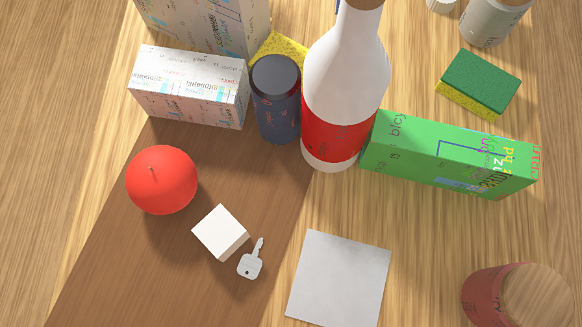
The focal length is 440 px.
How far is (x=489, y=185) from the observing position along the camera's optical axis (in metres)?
0.490

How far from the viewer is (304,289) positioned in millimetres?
501

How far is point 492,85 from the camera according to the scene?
54.7 centimetres

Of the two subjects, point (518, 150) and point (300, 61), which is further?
point (300, 61)

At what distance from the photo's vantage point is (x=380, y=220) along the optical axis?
0.527 m

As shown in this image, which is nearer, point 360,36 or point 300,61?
point 360,36

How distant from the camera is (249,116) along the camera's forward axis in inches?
22.38

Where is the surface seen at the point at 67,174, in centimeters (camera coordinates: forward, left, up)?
(147.5, 75.1, -3.8)

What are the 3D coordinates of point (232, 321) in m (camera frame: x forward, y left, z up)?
(0.491, 0.066, -0.177)

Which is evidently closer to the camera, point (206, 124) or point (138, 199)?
point (138, 199)

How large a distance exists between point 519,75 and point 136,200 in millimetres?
512

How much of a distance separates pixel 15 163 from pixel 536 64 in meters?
1.865

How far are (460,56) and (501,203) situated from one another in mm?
191

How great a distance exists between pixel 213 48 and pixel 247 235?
25.1 cm

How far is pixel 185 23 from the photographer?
551 mm

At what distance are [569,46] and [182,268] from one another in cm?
169.0

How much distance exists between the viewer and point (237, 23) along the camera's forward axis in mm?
490

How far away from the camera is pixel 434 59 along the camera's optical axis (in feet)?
1.951

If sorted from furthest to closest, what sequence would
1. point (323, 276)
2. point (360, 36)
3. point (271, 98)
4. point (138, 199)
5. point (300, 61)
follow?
1. point (300, 61)
2. point (323, 276)
3. point (138, 199)
4. point (271, 98)
5. point (360, 36)

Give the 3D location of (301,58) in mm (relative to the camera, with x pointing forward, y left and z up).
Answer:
(553, -13, 132)

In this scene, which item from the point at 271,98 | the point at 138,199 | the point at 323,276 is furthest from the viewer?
the point at 323,276

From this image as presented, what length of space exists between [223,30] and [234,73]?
6.0 centimetres

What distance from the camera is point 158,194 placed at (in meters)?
0.468
